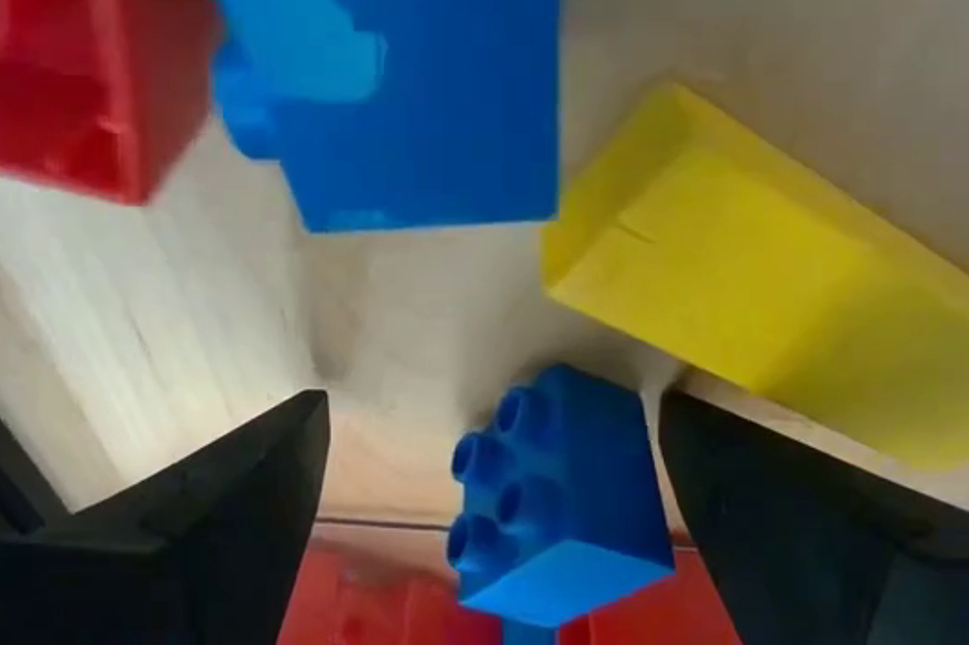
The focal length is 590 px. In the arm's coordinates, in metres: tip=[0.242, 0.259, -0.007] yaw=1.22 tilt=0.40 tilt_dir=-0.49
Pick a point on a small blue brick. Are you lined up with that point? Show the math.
Small blue brick: pixel (562, 490)
Where the gripper would land: (502, 425)
Gap right in the image ≈ 0.008 m
Gap up in the image ≈ 0.014 m (measured in the arm's xy plane; from this camera angle, the point appears below the landing spot)
Image right, in the arm's axes = (cos(yaw), sin(yaw)) = (cos(1.22), sin(1.22)) = (0.344, 0.939)
Image up, in the arm's axes = (-sin(yaw), cos(yaw)) = (-0.939, 0.344)
Move = gap right * image right + gap up * image up = 0.008 * (0.344, 0.939) + 0.014 * (-0.939, 0.344) = (-0.010, 0.012) m
Target = tip + move = (0.242, 0.259) + (-0.010, 0.012) = (0.232, 0.271) m
Length of the move = sqrt((-0.010)^2 + 0.012^2) = 0.016 m
Lined up (within 0.02 m)? 0.016 < 0.02, so yes
